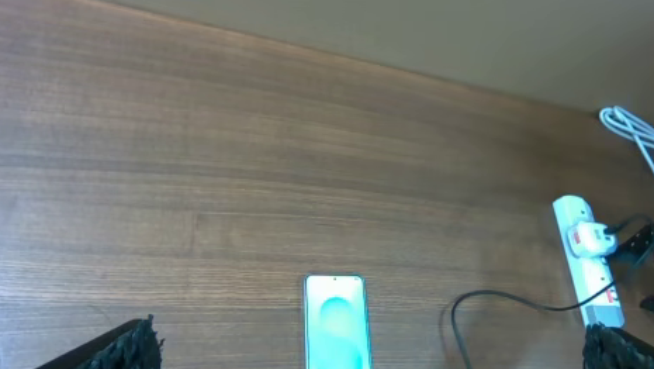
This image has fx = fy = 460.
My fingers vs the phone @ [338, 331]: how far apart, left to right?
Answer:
left by 4.6 centimeters
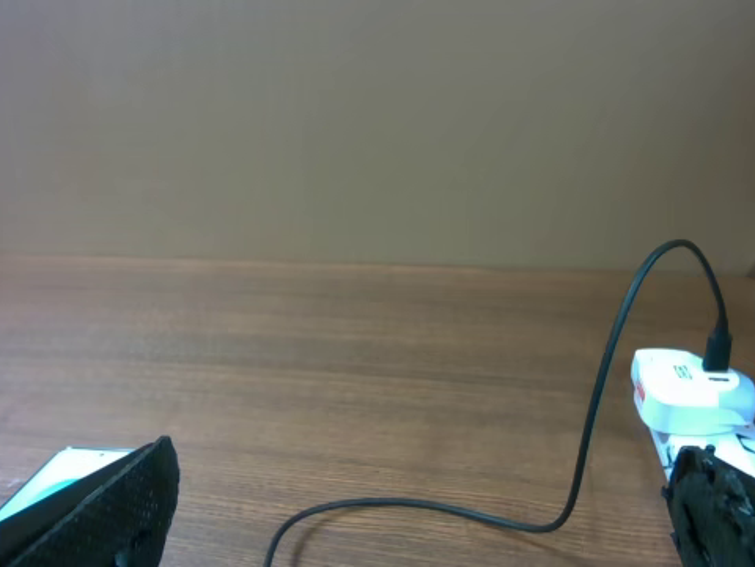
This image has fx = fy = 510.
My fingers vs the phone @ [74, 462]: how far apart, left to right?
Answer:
left by 23.6 centimeters
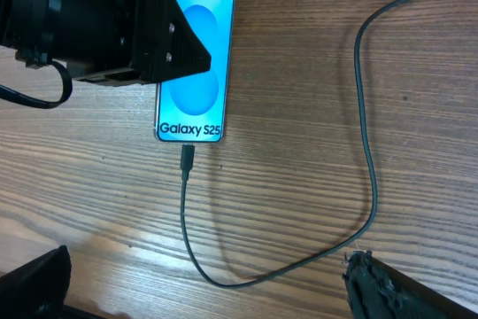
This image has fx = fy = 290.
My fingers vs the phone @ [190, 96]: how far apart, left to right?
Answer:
left by 1.9 centimeters
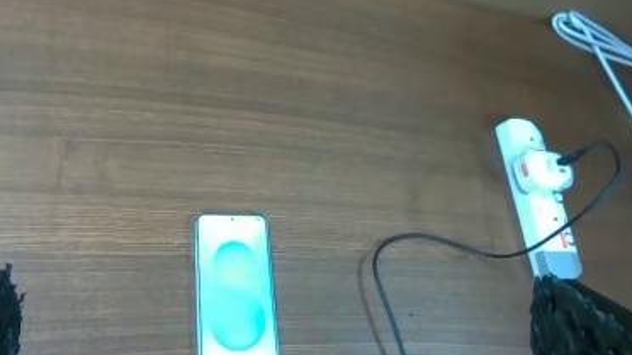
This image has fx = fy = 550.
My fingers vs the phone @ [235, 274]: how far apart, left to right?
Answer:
left by 4.7 centimeters
